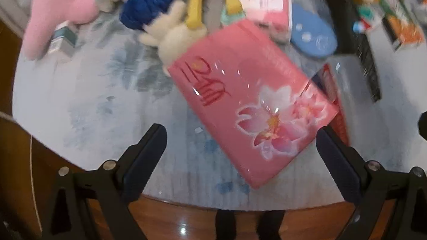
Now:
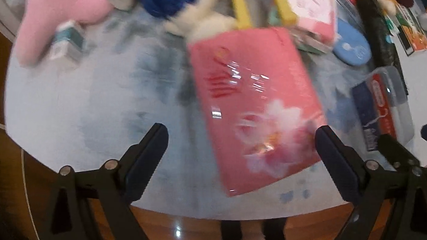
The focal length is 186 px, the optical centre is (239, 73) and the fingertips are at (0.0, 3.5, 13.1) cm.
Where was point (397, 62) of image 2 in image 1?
[367, 53]
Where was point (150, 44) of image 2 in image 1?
[124, 40]
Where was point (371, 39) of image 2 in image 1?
[339, 29]
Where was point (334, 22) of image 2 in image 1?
[288, 10]
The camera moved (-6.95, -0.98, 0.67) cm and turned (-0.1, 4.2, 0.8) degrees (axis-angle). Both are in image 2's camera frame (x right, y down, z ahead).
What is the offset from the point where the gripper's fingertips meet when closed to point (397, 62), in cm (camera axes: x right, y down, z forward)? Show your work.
Same point in image 1: (367, 53)
Lens distortion: too large to triangulate
Estimated depth ≈ 16.5 cm
Right of the camera ≈ 19.4 cm
Down from the camera ≈ -1.3 cm
Offset = (right, down, depth) − fingertips = (19.4, -1.3, 16.5) − (0.0, 3.5, 13.1) = (19.4, -4.8, 3.4) cm
Between the fingers? no
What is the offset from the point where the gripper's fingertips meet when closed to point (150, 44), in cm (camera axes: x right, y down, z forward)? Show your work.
Same point in image 1: (124, 40)
Lens distortion: too large to triangulate
Estimated depth ≈ 19.8 cm
Right of the camera ≈ -10.3 cm
Down from the camera ≈ -3.4 cm
Offset = (right, down, depth) − fingertips = (-10.3, -3.4, 19.8) − (0.0, 3.5, 13.1) = (-10.3, -6.9, 6.7) cm
Between the fingers? no
